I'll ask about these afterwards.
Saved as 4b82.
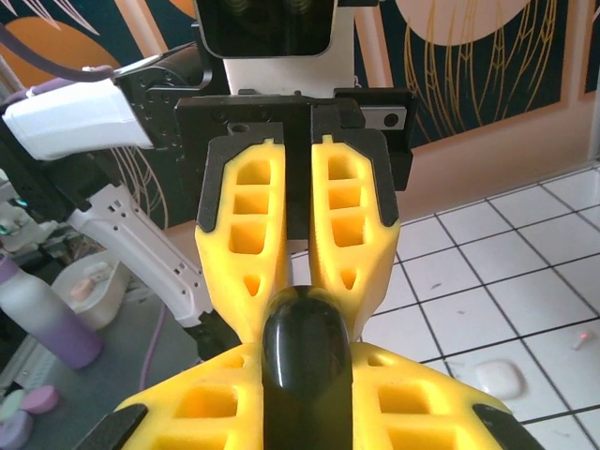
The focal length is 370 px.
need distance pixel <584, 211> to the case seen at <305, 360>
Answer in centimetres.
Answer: 72.1
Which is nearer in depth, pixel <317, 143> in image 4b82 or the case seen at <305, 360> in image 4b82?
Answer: case seen at <305, 360> in image 4b82
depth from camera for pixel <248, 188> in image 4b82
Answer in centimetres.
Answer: 11.6
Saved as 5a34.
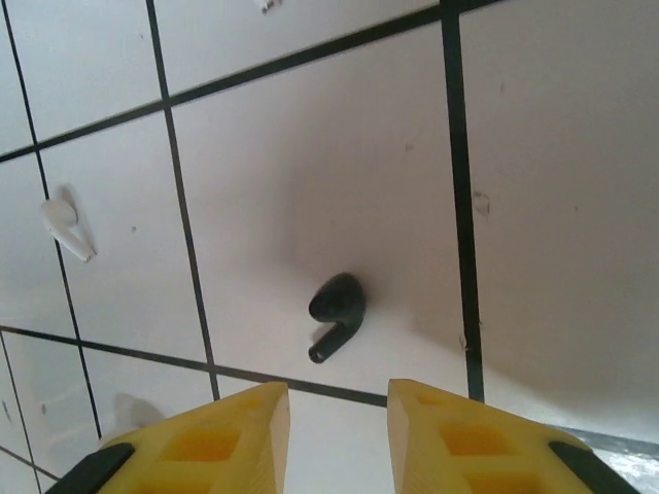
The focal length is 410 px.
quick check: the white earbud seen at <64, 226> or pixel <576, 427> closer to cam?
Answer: pixel <576, 427>
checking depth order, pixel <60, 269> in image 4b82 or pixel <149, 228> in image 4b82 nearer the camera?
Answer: pixel <149, 228> in image 4b82
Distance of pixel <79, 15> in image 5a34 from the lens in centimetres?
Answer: 15.9
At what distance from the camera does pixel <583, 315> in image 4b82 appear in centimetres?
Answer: 47.2
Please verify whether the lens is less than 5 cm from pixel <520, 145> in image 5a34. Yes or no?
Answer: No.
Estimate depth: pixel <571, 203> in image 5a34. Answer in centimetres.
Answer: 8.5
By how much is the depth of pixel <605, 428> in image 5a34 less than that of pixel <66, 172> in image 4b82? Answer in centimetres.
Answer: 29.8
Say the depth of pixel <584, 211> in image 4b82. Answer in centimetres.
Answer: 61.2
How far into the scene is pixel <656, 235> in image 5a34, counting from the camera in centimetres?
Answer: 7.9
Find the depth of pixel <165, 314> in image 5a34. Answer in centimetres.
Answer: 16.7
